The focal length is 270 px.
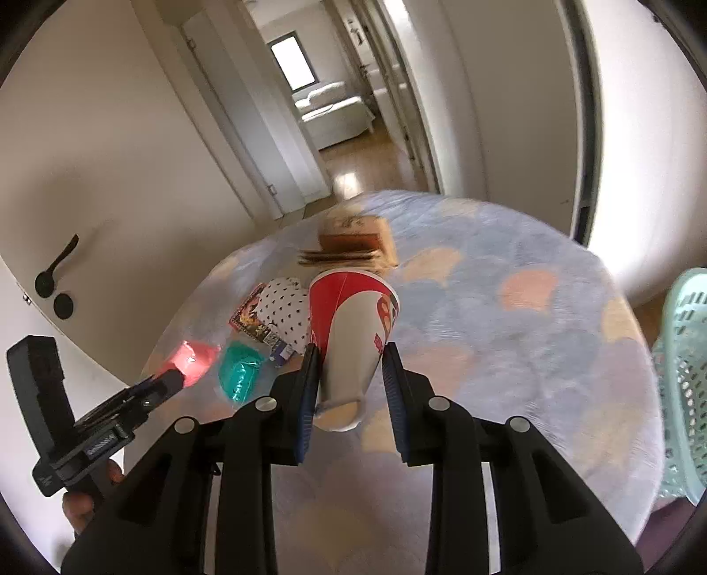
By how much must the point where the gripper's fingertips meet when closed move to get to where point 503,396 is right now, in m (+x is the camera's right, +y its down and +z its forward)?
(0.097, 0.036, 0.020)

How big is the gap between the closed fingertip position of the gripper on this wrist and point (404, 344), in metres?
0.084

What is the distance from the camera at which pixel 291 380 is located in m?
0.093

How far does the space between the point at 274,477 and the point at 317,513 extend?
0.044 m

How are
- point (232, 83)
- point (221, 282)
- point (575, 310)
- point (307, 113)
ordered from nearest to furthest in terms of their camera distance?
1. point (575, 310)
2. point (221, 282)
3. point (232, 83)
4. point (307, 113)

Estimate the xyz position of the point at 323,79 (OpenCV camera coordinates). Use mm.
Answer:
(-518, -3625, 3738)

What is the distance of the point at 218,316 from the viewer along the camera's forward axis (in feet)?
1.026

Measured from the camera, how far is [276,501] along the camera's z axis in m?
0.149

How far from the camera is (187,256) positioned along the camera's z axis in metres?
0.706

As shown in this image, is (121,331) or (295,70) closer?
(121,331)

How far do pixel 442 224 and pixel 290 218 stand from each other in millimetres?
2162

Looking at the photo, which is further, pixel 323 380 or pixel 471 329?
pixel 471 329

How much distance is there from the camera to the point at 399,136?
7.631ft

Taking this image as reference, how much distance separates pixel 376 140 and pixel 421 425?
3391mm

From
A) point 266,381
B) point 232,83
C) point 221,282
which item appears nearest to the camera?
point 266,381

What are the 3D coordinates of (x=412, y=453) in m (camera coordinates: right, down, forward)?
(0.016, 0.046, 0.064)

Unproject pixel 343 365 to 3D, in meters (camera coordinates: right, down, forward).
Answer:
(-0.004, 0.032, 0.107)

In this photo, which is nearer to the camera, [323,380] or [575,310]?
[323,380]

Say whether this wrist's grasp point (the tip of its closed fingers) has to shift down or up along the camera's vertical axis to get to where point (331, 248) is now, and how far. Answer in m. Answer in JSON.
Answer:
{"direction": "up", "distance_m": 0.074}

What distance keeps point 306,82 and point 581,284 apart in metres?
5.276

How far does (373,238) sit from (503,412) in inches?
6.91

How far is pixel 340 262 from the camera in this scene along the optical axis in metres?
0.245

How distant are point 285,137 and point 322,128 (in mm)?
1529

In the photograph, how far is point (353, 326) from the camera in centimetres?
11.8

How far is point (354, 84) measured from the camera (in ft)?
12.051

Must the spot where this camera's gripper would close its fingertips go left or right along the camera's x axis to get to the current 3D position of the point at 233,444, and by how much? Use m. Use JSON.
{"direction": "left", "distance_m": 0.034}

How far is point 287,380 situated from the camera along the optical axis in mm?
93
